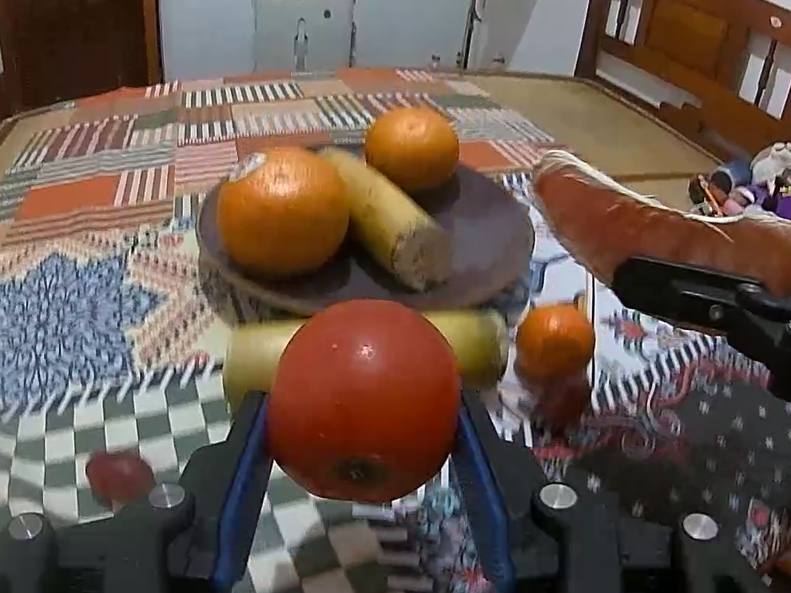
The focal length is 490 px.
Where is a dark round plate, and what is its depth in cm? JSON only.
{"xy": [490, 226], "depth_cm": 29.5}
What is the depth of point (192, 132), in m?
0.906
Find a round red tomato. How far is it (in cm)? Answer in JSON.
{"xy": [365, 392], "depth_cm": 9.6}
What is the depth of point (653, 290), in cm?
13.8
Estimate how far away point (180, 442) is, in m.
0.180
